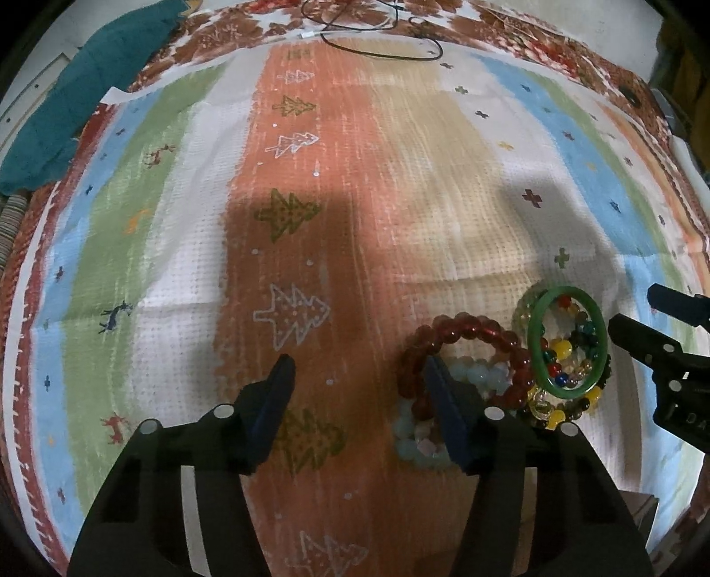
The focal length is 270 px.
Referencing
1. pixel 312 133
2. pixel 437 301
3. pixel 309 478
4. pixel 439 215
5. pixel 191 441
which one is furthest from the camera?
pixel 312 133

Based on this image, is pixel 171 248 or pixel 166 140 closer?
pixel 171 248

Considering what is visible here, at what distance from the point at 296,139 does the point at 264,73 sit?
6.28 inches

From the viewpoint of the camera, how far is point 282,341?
0.138 m

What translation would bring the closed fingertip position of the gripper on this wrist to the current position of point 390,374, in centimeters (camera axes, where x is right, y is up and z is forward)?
(1.6, -0.7, 0.6)

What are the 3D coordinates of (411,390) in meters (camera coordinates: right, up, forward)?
(0.026, -0.049, 0.129)

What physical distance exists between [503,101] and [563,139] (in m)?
0.088

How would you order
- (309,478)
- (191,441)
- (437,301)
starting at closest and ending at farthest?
(191,441), (309,478), (437,301)

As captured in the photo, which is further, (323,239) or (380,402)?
(323,239)

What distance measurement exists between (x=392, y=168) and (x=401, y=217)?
4.4 centimetres

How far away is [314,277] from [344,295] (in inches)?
0.78

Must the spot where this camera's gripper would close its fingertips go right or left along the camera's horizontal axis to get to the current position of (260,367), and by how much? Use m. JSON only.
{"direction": "left", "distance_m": 0.051}

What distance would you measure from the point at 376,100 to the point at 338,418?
0.263 meters

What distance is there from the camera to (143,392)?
12.0 cm

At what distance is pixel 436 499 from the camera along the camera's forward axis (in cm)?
11.1

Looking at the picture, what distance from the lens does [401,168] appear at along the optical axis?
7.25 inches

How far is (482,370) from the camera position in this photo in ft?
0.442

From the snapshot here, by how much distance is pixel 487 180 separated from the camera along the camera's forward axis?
185mm

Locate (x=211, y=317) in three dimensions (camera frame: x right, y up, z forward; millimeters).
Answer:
(-84, -14, 138)

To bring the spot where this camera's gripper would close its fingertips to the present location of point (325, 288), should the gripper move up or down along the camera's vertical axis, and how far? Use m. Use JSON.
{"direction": "up", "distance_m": 0.037}

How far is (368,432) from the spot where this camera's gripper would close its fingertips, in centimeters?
3.6

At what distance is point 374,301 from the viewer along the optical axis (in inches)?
5.89

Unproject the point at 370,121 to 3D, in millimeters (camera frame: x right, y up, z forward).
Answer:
(10, 147, 202)

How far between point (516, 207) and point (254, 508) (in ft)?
0.857

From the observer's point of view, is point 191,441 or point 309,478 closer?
point 191,441

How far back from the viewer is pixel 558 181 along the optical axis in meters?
0.192

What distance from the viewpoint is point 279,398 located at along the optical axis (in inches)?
3.61
